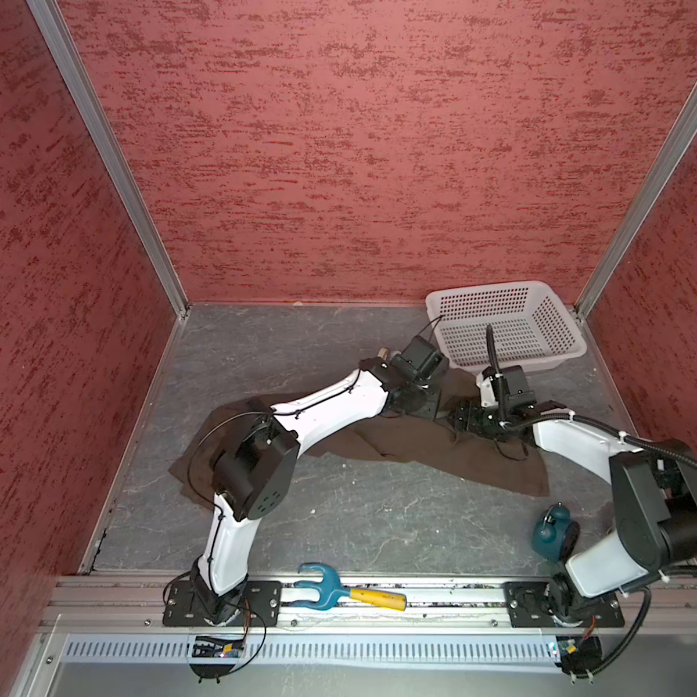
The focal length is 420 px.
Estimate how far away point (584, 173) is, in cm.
95.9
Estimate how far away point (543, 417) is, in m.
0.656
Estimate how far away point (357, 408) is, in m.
0.609
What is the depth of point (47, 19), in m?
0.720
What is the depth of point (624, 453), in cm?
49.2
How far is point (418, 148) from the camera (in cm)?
90.2
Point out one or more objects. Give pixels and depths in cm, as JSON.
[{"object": "teal small bottle", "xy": [548, 535], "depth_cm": 75.9}, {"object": "white slotted cable duct", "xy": [406, 650], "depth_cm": 71.5}, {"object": "blue yellow garden fork", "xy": [330, 583], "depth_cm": 76.5}]
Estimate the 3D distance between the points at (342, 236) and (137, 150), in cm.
49.3
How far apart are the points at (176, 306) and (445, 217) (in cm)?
80.8
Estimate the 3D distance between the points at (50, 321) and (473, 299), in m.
0.954
